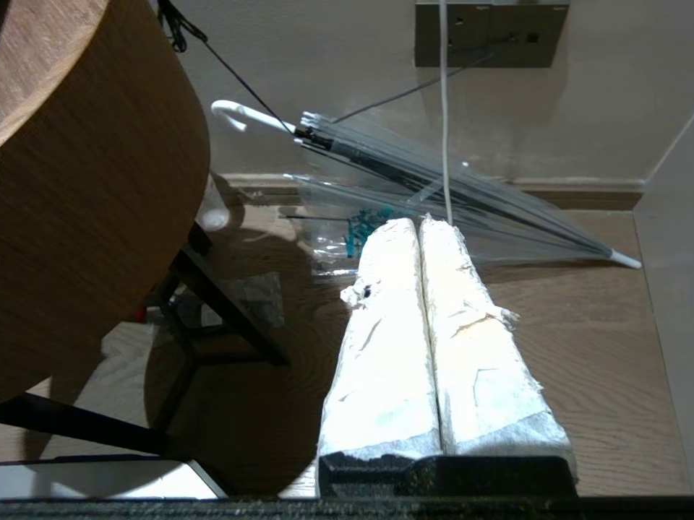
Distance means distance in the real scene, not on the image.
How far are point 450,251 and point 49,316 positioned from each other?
284mm

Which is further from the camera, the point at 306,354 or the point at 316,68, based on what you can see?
the point at 306,354

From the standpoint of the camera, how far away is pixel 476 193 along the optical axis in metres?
0.679

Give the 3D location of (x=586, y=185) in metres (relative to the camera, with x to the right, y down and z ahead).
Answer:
(0.417, -0.129, 0.783)

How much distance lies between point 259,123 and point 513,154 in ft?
1.314

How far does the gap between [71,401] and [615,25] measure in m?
0.953

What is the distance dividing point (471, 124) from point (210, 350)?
549 millimetres

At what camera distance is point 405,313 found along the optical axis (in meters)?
0.088

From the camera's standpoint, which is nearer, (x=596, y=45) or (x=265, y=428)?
(x=596, y=45)

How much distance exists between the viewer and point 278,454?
71.0 cm

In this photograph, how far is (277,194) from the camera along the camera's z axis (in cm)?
88.9

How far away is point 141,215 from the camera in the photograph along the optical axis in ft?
1.058

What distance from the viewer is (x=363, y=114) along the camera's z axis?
69.7 cm

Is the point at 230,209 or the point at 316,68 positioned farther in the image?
the point at 230,209

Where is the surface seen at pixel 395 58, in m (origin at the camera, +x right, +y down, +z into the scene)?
(0.064, -0.262, 0.601)

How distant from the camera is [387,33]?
1.870 ft

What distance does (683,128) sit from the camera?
64.6 centimetres
